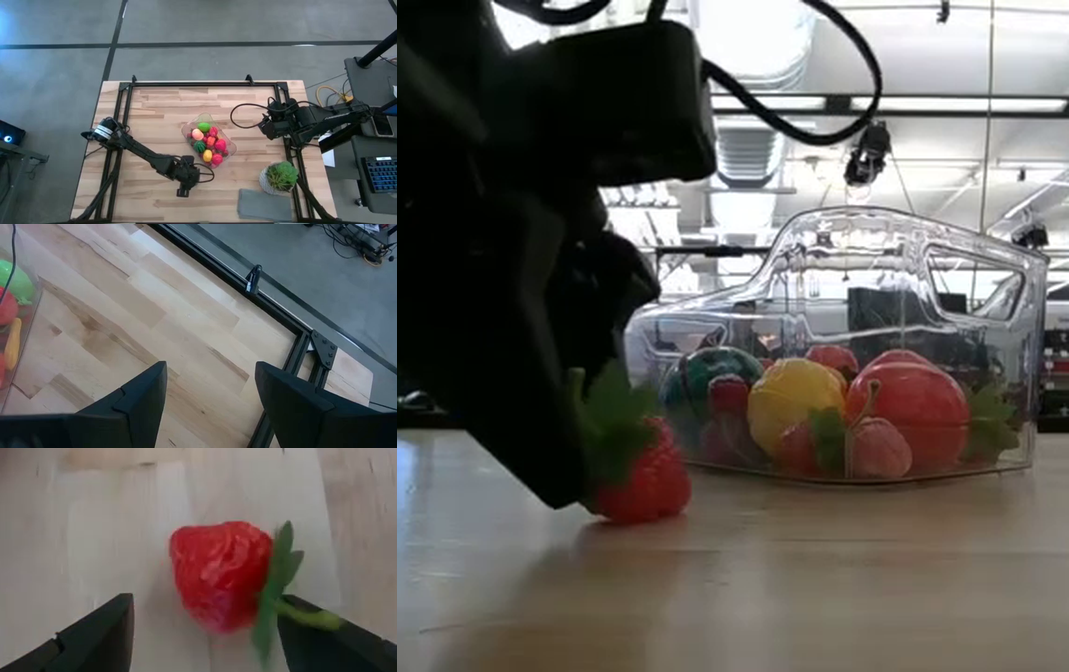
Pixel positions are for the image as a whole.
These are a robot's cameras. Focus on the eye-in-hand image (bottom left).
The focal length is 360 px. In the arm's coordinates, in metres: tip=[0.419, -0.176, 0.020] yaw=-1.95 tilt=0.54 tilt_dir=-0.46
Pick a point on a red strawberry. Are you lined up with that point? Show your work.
Red strawberry: at (222, 574)
Where the gripper would land: (208, 609)
Gap right in the image ~ 0.002 m
Gap up in the image ~ 0.009 m
Image right, in the arm's axes = (cos(yaw), sin(yaw)) = (cos(-1.95), sin(-1.95)) = (-0.370, -0.929)
Image up, in the arm's axes = (-sin(yaw), cos(yaw)) = (0.929, -0.370)
Move = gap right * image right + gap up * image up = 0.002 * (-0.370, -0.929) + 0.009 * (0.929, -0.370) = (0.008, -0.005) m
New position = tip + move = (0.419, -0.176) + (0.008, -0.005) = (0.427, -0.181) m
Length of the move = sqrt(0.008**2 + (-0.005)**2) = 0.009 m
Lined up (within 0.02 m)? 0.009 < 0.02, so yes
